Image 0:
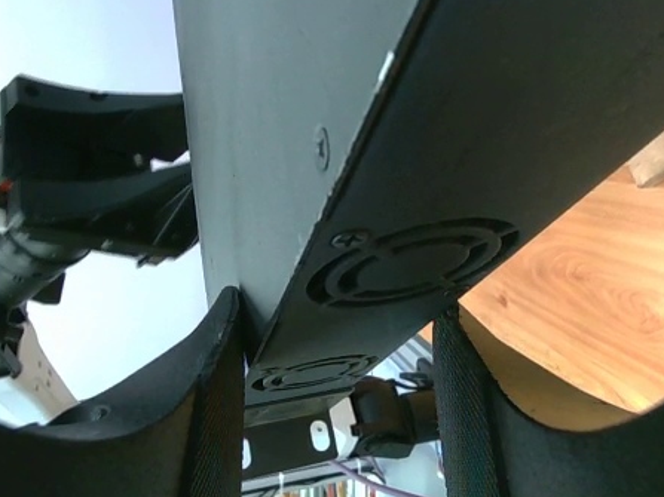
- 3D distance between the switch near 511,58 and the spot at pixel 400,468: 959 mm
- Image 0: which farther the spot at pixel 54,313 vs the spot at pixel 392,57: the spot at pixel 54,313
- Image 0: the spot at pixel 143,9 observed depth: 814 mm
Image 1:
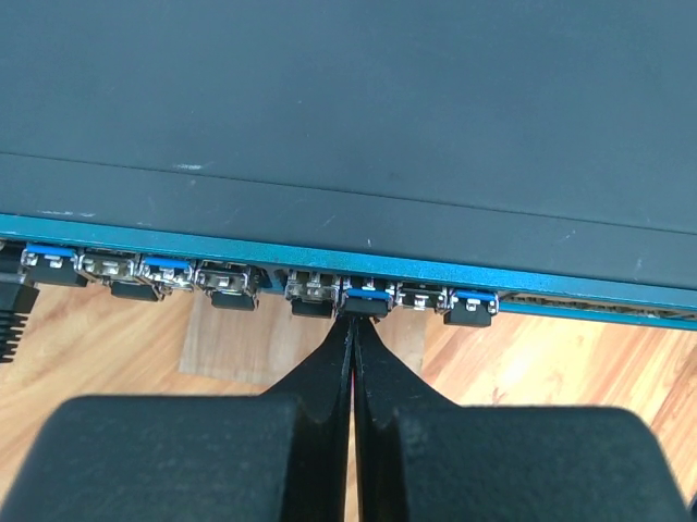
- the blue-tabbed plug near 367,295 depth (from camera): 111 mm
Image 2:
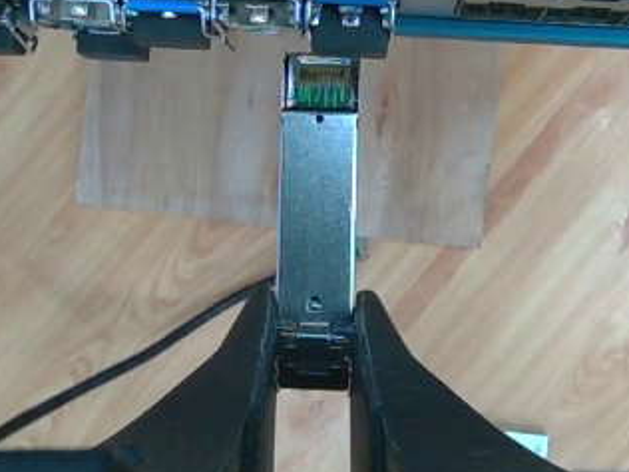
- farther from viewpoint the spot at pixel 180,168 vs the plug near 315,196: the spot at pixel 180,168
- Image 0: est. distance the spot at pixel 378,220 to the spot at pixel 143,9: 854 mm
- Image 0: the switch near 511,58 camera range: 54 mm
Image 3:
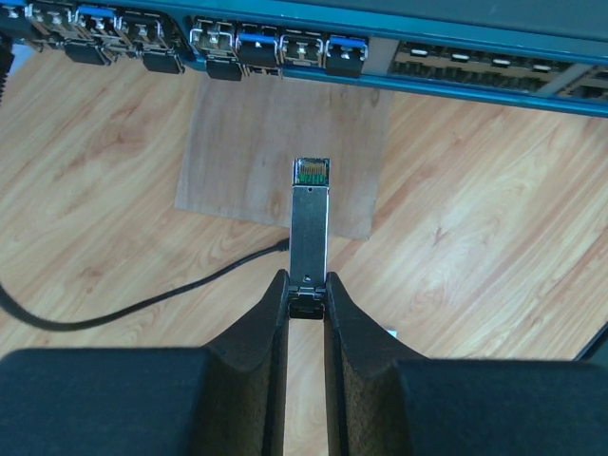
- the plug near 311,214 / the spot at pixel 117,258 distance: 368 mm
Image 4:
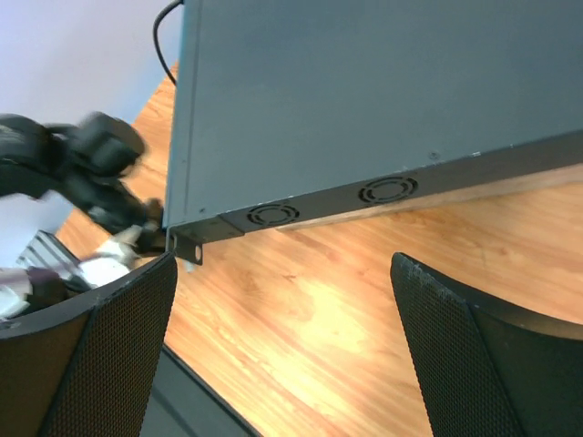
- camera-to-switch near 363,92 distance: 235 mm
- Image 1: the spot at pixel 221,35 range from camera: 117 mm
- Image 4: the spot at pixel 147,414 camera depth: 552 mm
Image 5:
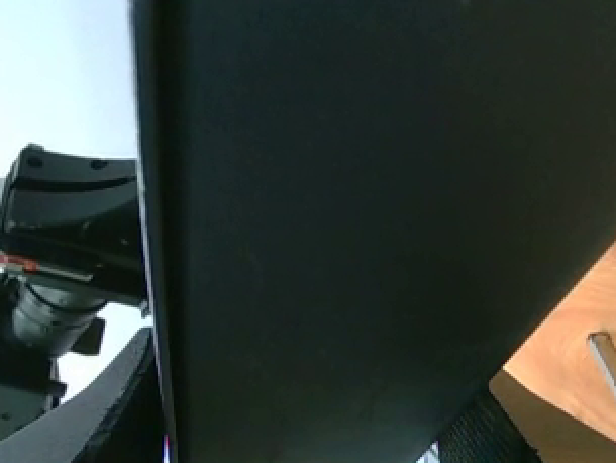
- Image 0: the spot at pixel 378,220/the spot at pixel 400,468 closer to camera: the spot at pixel 378,220
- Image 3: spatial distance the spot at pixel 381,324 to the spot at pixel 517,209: 204 mm
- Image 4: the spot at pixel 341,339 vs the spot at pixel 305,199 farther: the spot at pixel 341,339
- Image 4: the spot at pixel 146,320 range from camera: 119 mm
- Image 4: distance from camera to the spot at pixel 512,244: 442 mm
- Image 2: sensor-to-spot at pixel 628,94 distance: 409 mm
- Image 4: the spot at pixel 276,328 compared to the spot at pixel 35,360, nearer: the spot at pixel 35,360
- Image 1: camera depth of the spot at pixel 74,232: 100 mm
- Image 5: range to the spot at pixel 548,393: 683 mm
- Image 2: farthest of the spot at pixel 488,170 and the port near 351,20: the spot at pixel 488,170
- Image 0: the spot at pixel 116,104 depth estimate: 321 mm
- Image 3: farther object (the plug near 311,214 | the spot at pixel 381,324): the spot at pixel 381,324
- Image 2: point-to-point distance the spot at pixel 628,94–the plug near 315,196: 332 mm
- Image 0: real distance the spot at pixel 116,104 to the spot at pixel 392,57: 303 mm
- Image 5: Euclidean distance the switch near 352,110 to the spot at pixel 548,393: 682 mm
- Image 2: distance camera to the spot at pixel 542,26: 142 mm
